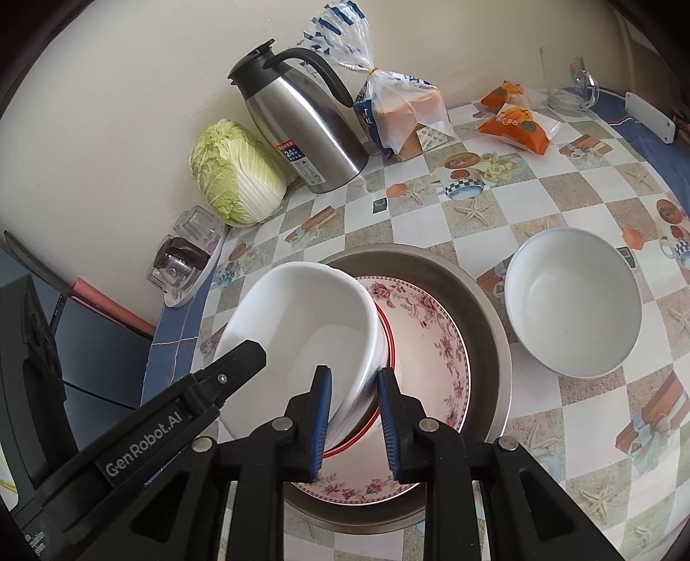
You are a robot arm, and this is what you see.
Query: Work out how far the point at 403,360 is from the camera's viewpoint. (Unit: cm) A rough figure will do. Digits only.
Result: 20
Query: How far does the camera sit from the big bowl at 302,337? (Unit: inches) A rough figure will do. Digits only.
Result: 7
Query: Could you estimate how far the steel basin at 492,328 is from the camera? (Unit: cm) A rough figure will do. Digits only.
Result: 15
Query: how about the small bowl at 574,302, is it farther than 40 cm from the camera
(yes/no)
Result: No.
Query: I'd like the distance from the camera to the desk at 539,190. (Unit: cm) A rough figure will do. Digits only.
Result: 23
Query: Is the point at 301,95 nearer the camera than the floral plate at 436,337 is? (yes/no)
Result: No.
